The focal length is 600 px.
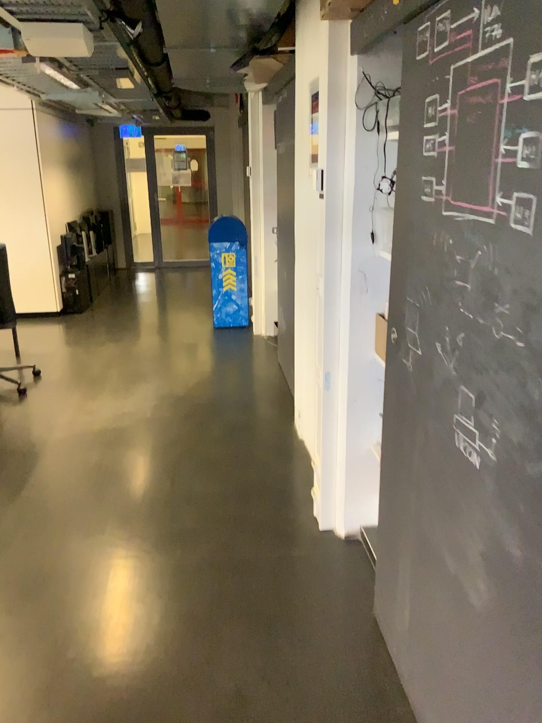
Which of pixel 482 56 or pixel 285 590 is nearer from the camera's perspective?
pixel 482 56

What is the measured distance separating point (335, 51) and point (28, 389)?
3.18 m

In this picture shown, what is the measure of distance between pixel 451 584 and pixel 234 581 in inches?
44.2

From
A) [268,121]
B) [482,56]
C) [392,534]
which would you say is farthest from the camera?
[268,121]

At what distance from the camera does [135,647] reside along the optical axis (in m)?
2.01

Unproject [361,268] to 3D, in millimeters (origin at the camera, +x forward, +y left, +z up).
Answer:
(2258, -344, 320)

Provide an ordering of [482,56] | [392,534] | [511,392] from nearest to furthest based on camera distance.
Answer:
[511,392] → [482,56] → [392,534]

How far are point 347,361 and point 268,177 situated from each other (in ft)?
8.13

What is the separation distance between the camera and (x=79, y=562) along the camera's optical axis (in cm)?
244

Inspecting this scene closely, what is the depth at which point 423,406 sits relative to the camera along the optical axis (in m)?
1.56

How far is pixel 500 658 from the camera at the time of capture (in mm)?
1183

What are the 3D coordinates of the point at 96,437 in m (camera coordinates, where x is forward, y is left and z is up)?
(3.55, 1.03, -0.50)

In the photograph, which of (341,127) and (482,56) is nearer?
(482,56)

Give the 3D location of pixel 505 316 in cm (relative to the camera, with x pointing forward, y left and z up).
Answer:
(110, -43, 7)

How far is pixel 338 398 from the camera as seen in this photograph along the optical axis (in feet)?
7.99

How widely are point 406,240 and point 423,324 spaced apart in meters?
0.25

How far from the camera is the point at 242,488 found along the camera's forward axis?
300 cm

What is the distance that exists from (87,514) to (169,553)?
20.5 inches

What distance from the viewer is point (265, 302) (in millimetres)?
4973

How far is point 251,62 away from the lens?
3867 mm

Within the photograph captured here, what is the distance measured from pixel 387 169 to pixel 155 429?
7.27ft

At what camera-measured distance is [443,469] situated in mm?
1425

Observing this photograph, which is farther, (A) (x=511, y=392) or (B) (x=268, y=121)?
(B) (x=268, y=121)
